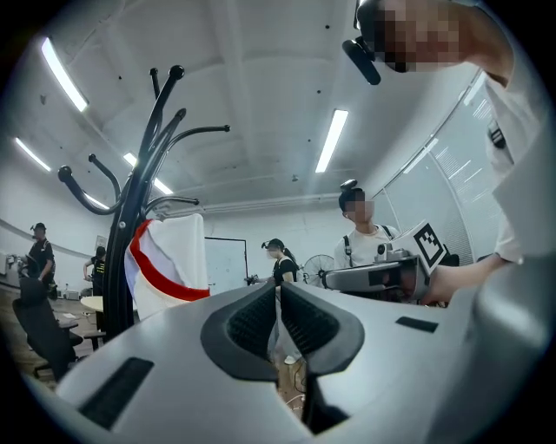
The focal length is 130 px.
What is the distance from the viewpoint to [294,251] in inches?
126.03

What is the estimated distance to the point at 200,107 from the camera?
1.68 meters

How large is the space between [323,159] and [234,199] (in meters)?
2.68

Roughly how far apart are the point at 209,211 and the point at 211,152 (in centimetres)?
141.8

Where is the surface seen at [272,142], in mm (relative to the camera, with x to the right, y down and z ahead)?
(-166, -1794, 2746)

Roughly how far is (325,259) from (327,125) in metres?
3.01

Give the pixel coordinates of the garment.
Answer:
(169,259)

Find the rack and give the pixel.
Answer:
[138,199]

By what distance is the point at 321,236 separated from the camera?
3385 mm

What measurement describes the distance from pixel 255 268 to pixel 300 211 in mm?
1941

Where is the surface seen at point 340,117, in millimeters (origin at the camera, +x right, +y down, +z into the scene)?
(816, -1401, 1415)

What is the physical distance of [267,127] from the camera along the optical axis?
7.752 feet

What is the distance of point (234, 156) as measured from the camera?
9.475ft

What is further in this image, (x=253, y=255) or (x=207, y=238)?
(x=253, y=255)

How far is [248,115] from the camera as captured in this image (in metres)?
2.07

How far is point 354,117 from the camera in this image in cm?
207.3

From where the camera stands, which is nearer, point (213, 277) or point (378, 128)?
point (213, 277)

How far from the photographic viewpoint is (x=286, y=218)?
3562mm
